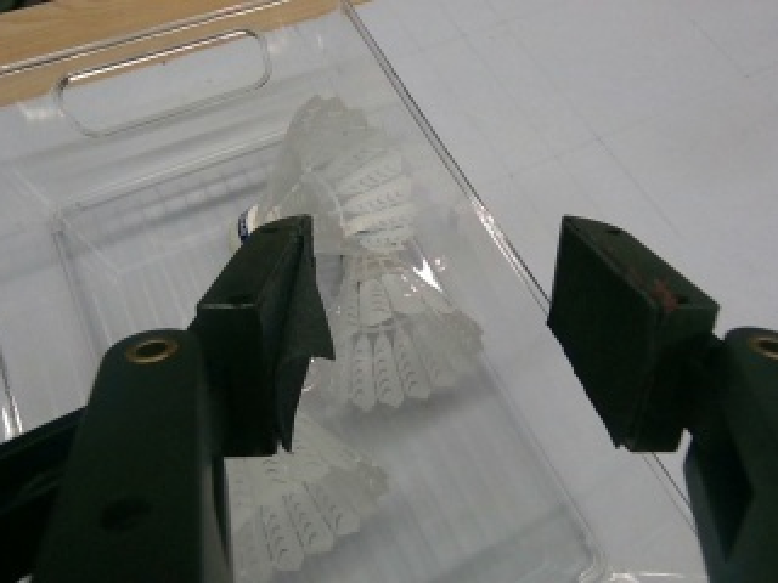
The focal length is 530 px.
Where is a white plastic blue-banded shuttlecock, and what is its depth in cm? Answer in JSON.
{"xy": [339, 180], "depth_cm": 22.9}
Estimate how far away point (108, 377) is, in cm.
6.8
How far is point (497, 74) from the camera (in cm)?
31.3
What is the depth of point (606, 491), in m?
0.22
